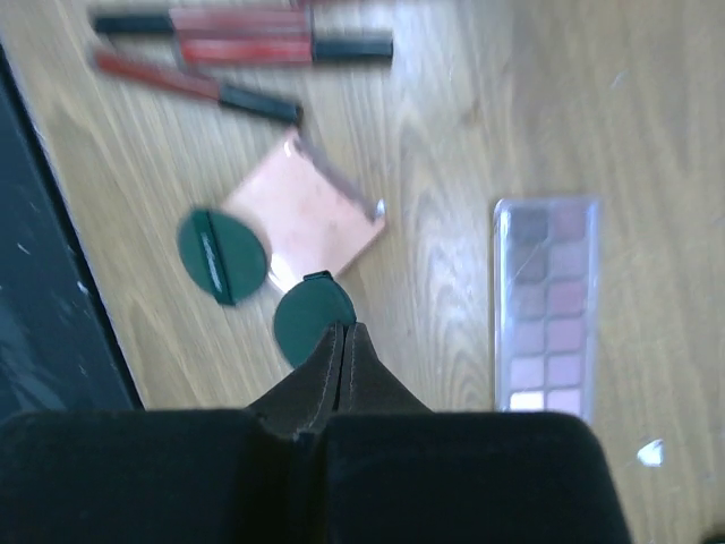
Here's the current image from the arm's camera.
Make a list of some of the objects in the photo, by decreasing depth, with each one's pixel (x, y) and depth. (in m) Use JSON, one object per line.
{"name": "eyeshadow palette", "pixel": [546, 249], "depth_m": 0.232}
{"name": "red lip gloss tube", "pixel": [227, 95], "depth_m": 0.211}
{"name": "red lip gloss tube", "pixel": [310, 49], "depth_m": 0.207}

